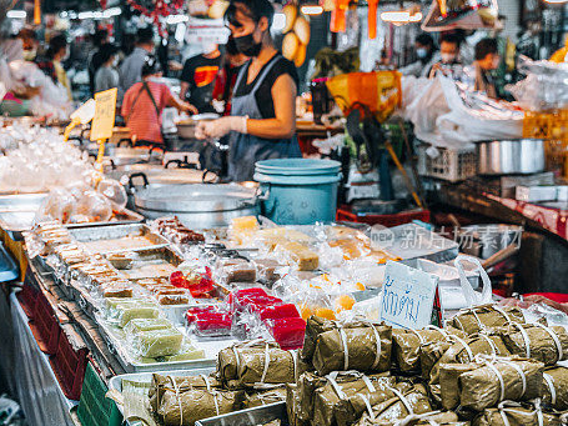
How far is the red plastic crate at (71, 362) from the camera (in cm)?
276.0
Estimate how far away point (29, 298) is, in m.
3.873
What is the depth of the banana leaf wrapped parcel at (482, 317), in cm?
184.8
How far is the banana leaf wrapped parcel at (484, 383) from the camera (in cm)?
146.5
